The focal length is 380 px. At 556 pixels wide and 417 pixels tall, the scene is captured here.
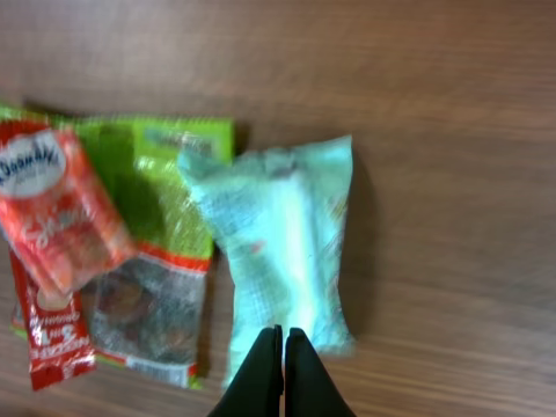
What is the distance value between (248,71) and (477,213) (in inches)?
5.20

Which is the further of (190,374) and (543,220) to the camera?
(190,374)

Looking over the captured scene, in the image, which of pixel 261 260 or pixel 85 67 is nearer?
pixel 261 260

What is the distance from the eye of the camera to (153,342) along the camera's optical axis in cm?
22.7

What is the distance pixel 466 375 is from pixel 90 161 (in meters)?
0.24

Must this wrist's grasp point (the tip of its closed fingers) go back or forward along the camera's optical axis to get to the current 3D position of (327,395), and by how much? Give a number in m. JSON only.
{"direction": "back", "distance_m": 0.034}

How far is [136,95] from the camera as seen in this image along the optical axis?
0.664ft

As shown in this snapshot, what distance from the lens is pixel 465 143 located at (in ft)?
0.56

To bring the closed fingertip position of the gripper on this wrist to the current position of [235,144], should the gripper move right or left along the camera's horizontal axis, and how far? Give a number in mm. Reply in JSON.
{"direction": "left", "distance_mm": 23}

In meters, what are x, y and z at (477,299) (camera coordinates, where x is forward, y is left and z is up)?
(0.194, -0.105, -0.048)

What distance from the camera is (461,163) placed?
17.6cm

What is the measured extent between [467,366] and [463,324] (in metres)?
0.03

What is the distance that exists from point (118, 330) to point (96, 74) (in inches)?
5.84

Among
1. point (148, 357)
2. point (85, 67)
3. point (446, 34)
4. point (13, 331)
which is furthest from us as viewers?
point (13, 331)

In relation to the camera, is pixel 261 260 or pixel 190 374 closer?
pixel 261 260

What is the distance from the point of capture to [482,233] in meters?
0.18

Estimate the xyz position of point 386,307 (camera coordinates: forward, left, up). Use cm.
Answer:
(20.8, -6.0, -5.5)

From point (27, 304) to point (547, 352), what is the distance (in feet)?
0.93

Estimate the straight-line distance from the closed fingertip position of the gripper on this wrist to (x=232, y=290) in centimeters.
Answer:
13.7

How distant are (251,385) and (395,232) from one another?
146 mm

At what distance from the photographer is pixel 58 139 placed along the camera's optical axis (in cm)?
18.3

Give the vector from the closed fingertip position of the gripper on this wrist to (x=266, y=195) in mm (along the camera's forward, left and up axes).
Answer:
(66, 6, 40)

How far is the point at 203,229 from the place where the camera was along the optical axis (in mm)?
208

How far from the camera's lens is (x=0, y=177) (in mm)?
172

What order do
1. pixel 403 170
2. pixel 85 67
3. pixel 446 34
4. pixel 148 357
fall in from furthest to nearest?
pixel 148 357 > pixel 85 67 > pixel 403 170 > pixel 446 34

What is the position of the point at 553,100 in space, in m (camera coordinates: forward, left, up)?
(0.159, -0.119, 0.047)

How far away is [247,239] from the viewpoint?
16.7 centimetres
